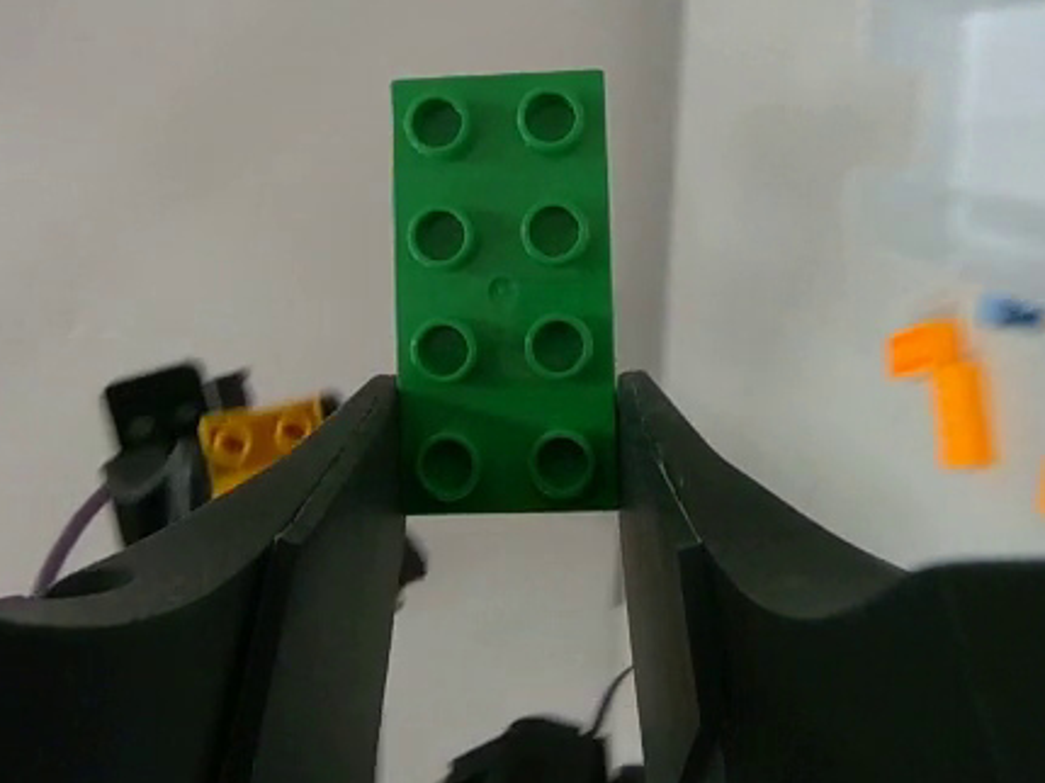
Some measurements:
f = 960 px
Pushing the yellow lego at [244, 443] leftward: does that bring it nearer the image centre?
no
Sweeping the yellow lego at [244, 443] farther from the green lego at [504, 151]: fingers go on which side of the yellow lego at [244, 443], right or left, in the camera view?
right
